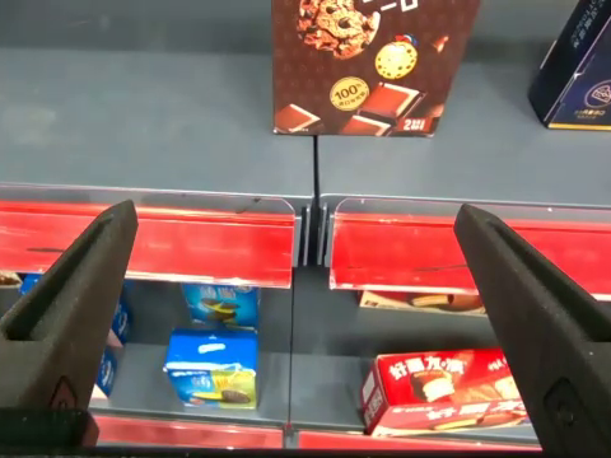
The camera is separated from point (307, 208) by 216 mm.
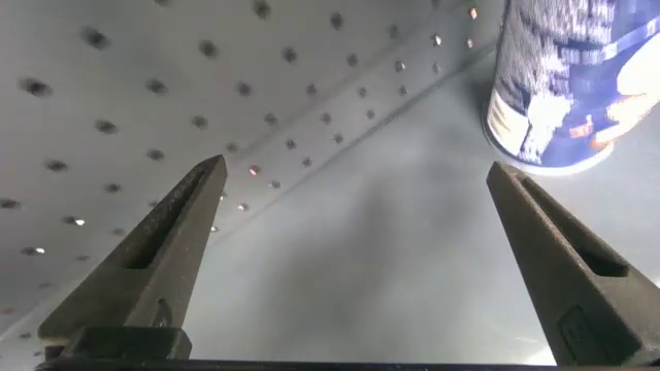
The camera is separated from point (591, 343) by 75 mm.
